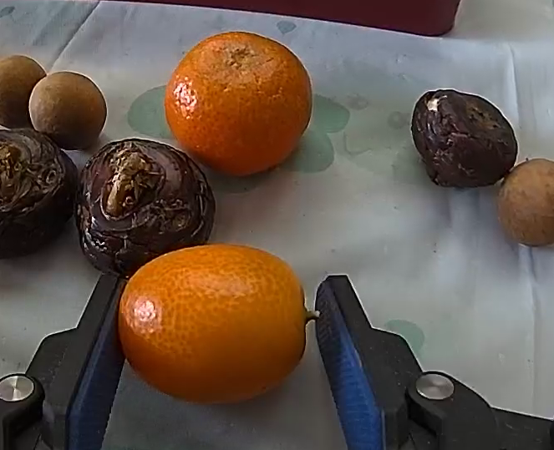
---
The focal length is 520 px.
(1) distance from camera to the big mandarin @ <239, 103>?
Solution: 129 millimetres
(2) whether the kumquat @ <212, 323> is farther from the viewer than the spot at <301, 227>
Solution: no
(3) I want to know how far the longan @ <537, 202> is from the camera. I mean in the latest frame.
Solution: 128 millimetres
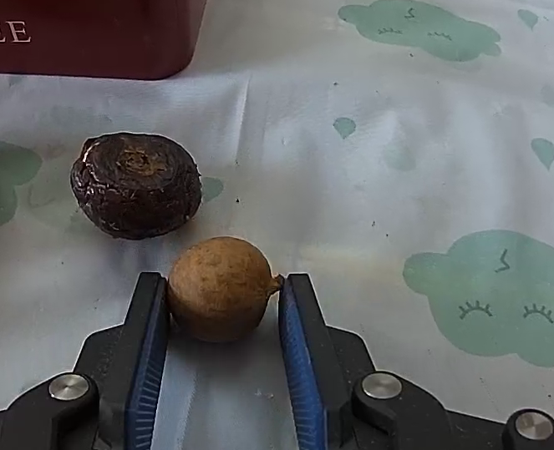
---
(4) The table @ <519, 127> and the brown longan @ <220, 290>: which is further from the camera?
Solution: the table
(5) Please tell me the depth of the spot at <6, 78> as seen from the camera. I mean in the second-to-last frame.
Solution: 139 millimetres
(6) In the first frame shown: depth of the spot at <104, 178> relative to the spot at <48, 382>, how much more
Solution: 46 millimetres
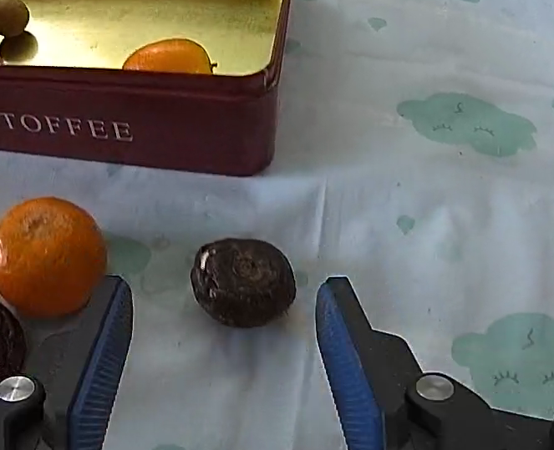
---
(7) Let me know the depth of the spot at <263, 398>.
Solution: 160 millimetres
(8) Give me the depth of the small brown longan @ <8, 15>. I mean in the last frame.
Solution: 246 millimetres
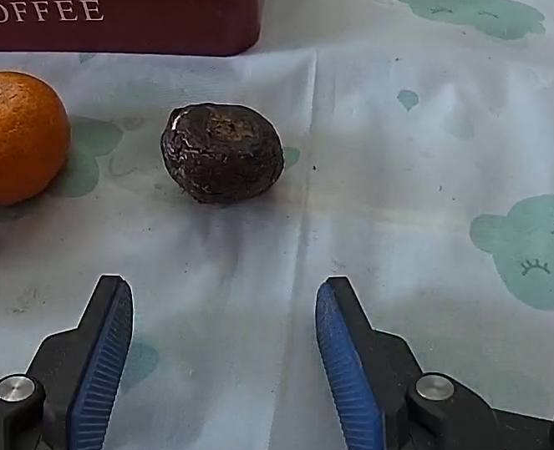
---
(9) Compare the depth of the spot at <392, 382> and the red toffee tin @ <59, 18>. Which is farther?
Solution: the red toffee tin @ <59, 18>
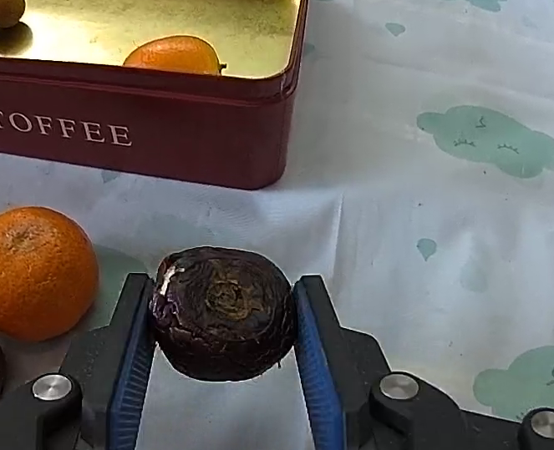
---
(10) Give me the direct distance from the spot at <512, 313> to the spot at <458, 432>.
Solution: 116 millimetres
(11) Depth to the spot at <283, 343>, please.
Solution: 112 millimetres
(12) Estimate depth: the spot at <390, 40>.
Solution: 260 millimetres
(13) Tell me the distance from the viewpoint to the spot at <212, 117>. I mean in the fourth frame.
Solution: 140 millimetres
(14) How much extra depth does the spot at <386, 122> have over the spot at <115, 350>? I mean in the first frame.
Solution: 66 millimetres
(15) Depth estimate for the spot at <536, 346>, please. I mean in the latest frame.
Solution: 165 millimetres
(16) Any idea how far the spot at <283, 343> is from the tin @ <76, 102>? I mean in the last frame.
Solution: 111 millimetres
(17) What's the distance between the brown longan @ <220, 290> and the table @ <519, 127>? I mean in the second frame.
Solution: 134 millimetres
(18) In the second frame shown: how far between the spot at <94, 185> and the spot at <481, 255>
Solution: 112 millimetres
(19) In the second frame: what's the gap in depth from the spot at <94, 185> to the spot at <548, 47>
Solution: 87 millimetres
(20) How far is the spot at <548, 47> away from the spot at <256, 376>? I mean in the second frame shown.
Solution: 199 millimetres
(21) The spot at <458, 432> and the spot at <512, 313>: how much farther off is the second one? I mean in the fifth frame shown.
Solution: 101 millimetres
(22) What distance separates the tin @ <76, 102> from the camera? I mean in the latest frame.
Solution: 164 millimetres
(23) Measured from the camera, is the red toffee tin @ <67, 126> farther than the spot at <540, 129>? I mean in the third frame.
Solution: no
